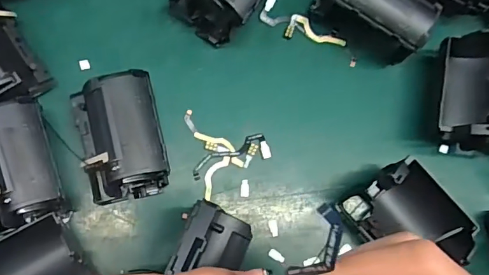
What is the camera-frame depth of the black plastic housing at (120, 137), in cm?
26.6
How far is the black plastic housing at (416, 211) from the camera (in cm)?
28.1
